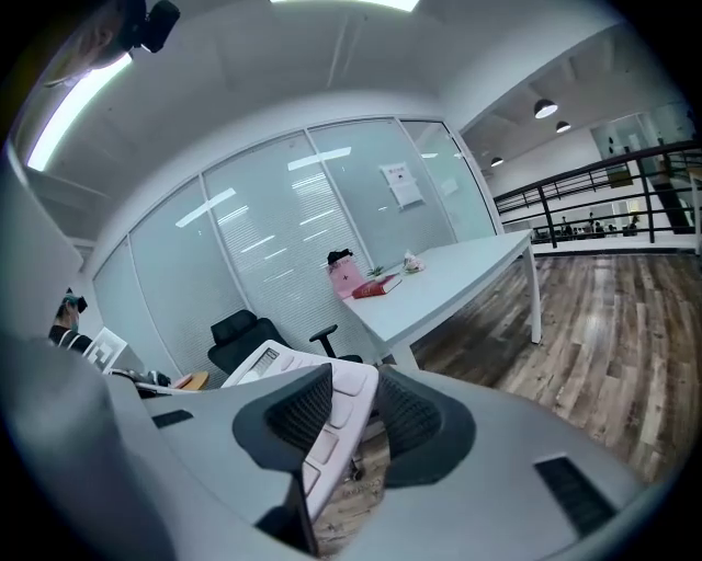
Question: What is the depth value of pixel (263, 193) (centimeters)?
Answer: 126.8 centimeters.

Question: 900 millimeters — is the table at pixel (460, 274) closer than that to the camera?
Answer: Yes.

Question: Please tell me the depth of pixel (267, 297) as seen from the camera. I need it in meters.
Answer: 1.317 meters.

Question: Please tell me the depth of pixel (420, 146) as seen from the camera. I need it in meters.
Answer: 1.653 meters.

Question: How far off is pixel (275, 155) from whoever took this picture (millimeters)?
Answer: 1267 millimeters.

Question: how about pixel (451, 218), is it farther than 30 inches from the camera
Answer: Yes.

